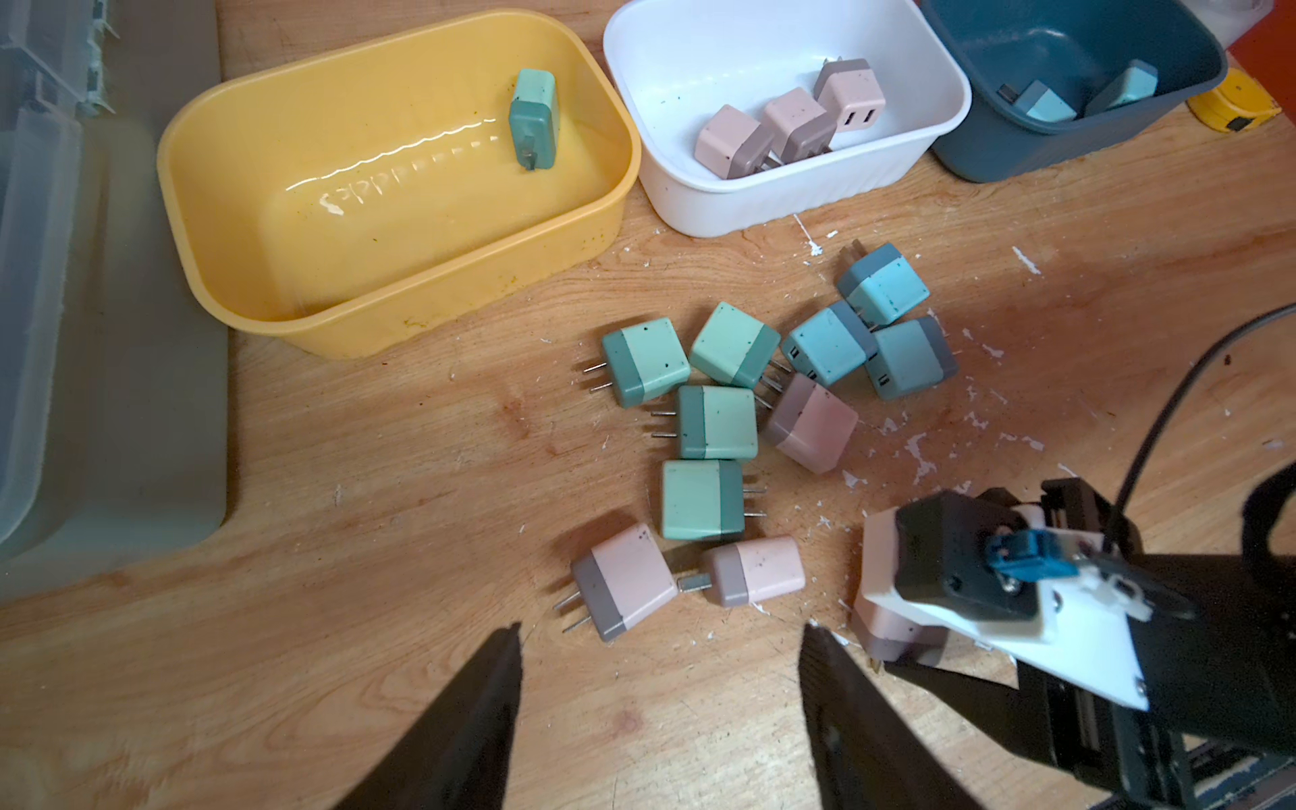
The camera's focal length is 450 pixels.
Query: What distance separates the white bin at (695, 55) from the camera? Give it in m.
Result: 0.364 metres
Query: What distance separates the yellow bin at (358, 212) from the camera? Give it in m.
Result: 0.312 metres
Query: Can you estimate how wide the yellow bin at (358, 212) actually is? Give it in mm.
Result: 168 millimetres
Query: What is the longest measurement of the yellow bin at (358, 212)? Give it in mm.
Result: 243 millimetres
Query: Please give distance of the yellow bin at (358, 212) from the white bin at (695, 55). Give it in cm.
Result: 27.8 centimetres
